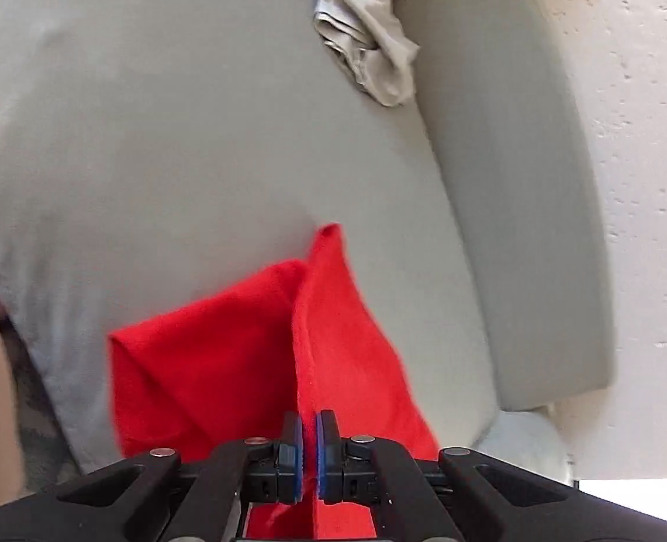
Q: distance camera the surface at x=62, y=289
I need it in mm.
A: 203 millimeters.
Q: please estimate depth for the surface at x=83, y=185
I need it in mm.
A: 203 millimeters.
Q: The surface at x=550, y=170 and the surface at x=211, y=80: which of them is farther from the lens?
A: The surface at x=550, y=170.
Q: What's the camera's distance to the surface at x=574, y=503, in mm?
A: 63 millimeters.
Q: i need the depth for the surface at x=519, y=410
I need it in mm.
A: 761 millimeters.
